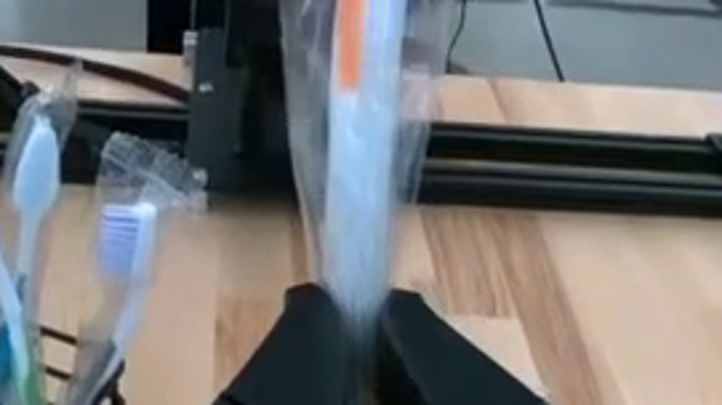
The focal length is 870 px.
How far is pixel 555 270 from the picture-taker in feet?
1.834

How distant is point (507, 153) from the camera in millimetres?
640

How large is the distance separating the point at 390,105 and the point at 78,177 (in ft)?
1.597

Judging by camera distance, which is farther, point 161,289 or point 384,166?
point 161,289

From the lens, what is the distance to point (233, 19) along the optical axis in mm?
514

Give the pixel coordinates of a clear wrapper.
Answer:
(353, 14)

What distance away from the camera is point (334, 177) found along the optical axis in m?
0.107

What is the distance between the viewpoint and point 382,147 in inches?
4.22

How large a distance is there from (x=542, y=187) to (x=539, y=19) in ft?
8.006

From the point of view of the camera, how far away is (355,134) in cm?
10.7

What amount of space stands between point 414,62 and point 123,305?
0.182 metres

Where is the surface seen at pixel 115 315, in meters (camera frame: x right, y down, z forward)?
(-0.078, 0.036, 0.269)

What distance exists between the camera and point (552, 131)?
26.09 inches

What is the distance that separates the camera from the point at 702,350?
1.704 ft

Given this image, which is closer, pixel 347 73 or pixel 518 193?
pixel 347 73

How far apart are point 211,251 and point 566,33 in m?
2.581

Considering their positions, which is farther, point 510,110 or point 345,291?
point 510,110

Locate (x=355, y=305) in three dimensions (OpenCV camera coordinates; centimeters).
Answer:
(-0.1, 1.2, 10.2)
